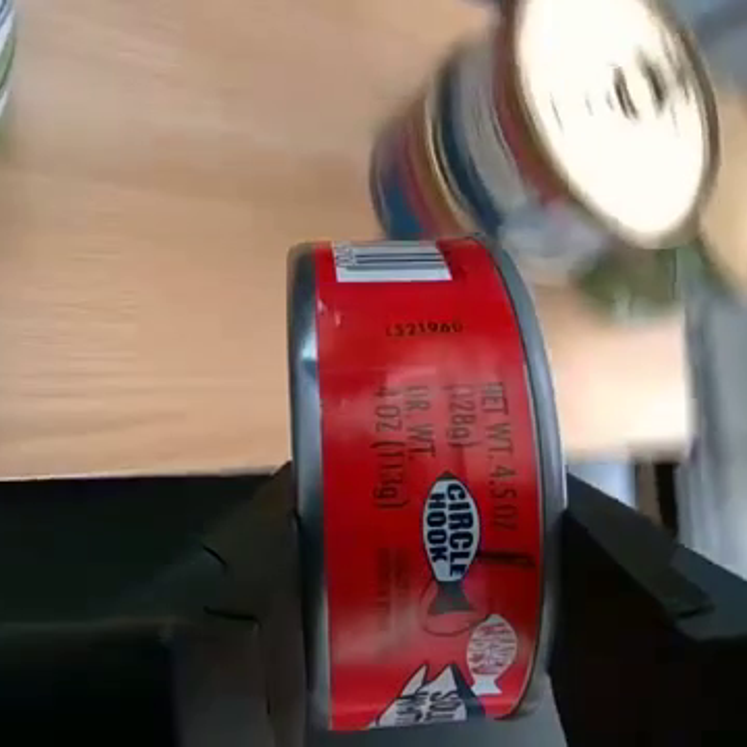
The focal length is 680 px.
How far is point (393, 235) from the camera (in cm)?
23.3
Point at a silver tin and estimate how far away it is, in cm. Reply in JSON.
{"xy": [303, 360], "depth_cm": 8.4}
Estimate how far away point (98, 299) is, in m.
0.200
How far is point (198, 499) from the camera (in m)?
0.235
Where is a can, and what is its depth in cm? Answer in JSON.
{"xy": [428, 463], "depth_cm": 8.0}
